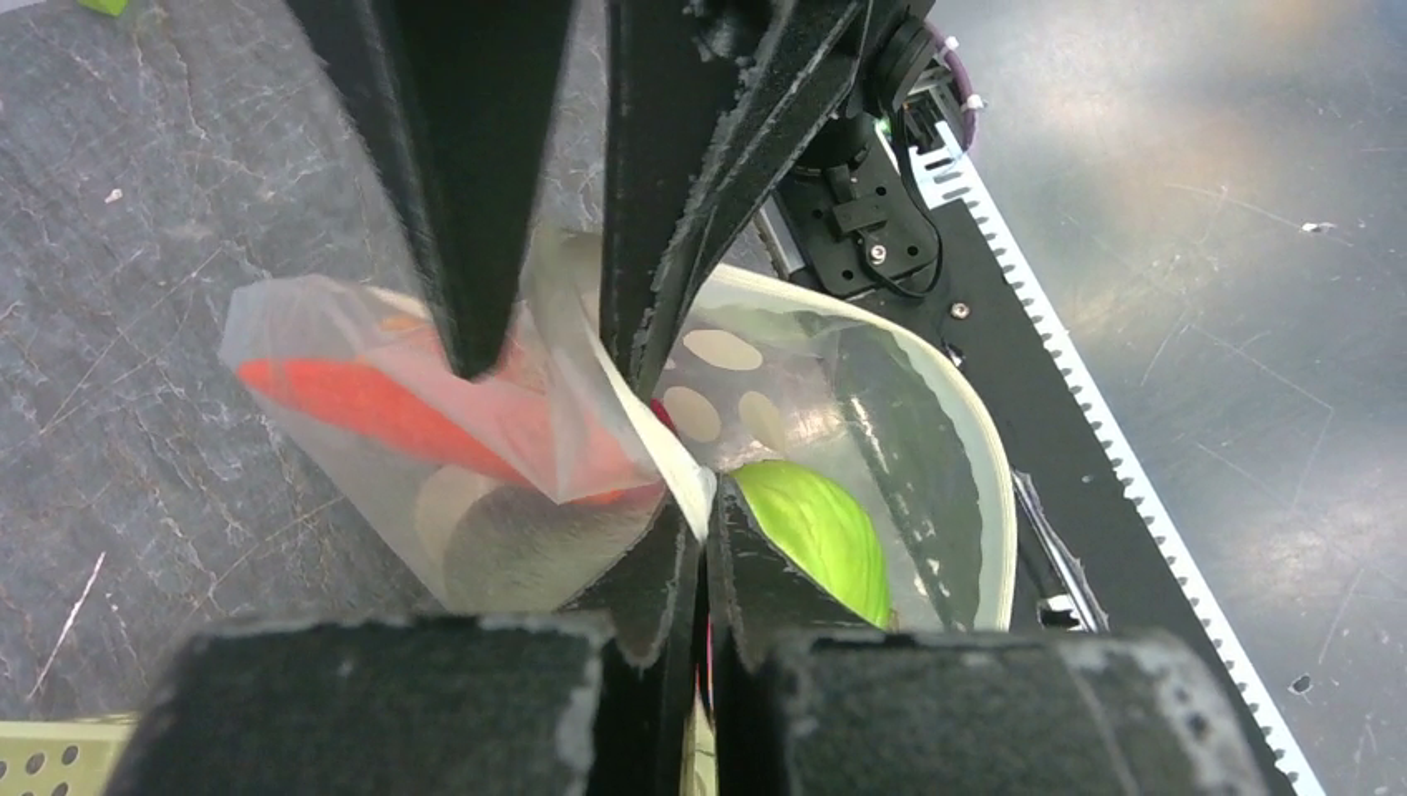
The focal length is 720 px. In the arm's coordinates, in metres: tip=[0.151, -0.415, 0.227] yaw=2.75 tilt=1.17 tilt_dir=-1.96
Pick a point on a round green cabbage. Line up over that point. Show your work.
Round green cabbage: pixel (813, 521)
Spot straight below the gripper: (715, 560)
Offset right in the picture ≈ 0.030 m
Offset up in the picture ≈ 0.001 m
Picture right, in the arm's axes = (cos(yaw), sin(yaw)) = (cos(2.75), sin(2.75)) = (-0.924, 0.382)
Picture up, in the arm's axes = (-sin(yaw), cos(yaw)) = (-0.382, -0.924)
Move = offset right × picture right + offset up × picture up = 0.030 × (-0.924, 0.382) + 0.001 × (-0.382, -0.924) = (-0.028, 0.011) m
New position = tip + move = (0.151, -0.415) + (-0.028, 0.011) = (0.123, -0.404) m
Length of the move = √((-0.028)² + 0.011²) = 0.030 m
Lined up before the move (within 0.02 m)? 0.030 ≥ 0.02, so no
